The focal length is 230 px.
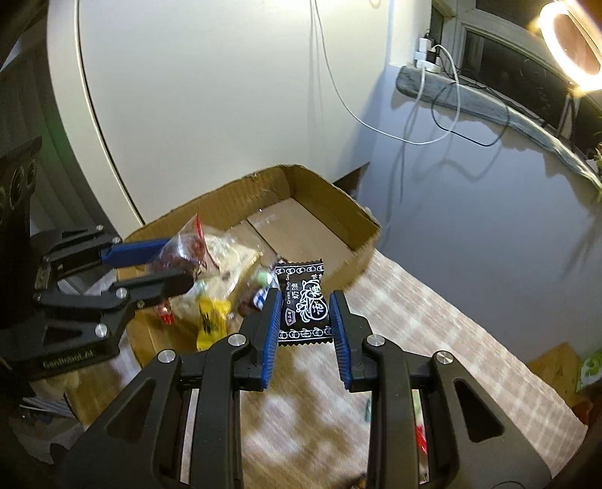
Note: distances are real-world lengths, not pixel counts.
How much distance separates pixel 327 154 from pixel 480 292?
2.080 ft

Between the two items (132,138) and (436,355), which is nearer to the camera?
(436,355)

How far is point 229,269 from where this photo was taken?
0.219 metres

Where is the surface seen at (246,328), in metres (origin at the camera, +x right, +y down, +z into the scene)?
(-0.023, 0.037, 0.088)

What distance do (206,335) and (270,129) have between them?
32.8 centimetres

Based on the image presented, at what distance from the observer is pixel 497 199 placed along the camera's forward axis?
0.420m

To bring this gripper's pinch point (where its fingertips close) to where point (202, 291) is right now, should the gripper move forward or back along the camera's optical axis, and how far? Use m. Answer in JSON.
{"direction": "forward", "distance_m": 0.067}

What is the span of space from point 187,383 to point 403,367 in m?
0.072

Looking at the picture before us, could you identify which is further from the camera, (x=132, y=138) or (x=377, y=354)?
(x=132, y=138)

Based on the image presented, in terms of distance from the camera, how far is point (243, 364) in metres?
0.069

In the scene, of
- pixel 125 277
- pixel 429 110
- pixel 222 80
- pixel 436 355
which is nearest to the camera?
pixel 436 355

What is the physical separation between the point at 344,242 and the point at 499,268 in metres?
0.559

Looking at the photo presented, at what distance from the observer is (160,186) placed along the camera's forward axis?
0.904 ft

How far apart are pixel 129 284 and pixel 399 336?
233 mm

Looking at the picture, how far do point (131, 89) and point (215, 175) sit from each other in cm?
19.2

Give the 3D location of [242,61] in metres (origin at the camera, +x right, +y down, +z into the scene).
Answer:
(-0.084, -0.245, 0.248)

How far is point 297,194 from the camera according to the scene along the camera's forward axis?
13.13 inches

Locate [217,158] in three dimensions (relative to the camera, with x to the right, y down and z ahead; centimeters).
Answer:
(-12.9, -12.0, 32.3)

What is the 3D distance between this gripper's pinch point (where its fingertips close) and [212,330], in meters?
0.095

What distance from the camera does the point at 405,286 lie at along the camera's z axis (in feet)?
0.805

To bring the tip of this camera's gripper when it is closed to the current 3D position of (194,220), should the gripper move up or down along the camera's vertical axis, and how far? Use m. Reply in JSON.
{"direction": "up", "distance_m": 0.048}

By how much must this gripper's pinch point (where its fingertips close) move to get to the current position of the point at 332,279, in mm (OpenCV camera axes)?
(24, -1, 66)

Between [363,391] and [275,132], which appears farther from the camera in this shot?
[275,132]

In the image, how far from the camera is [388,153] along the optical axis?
62.0 cm

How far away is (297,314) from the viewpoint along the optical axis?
116mm

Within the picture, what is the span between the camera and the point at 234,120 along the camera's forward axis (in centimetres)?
30.4

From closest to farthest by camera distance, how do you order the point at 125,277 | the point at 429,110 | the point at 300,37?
the point at 125,277
the point at 300,37
the point at 429,110
